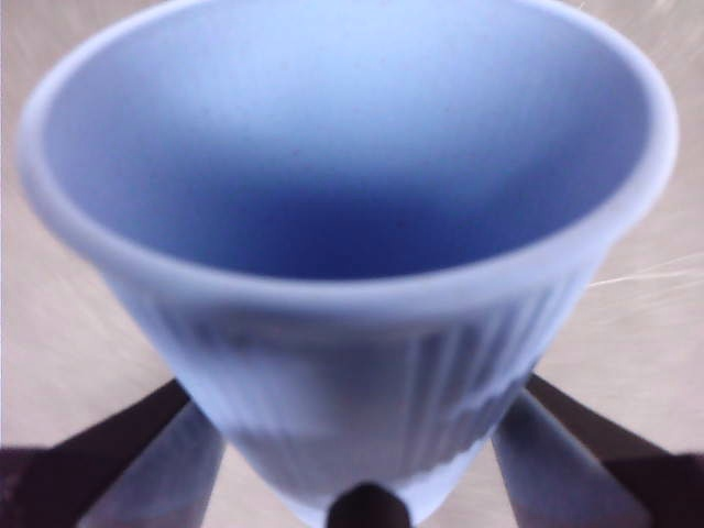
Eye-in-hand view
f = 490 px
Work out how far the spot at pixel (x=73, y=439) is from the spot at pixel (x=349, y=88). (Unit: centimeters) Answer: 9.5
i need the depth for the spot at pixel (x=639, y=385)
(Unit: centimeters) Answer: 34.9
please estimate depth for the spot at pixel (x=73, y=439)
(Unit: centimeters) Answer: 7.3
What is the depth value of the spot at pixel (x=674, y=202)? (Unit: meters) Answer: 0.346
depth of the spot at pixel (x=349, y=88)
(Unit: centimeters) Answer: 12.5
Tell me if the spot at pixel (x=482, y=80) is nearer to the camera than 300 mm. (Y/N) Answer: Y.
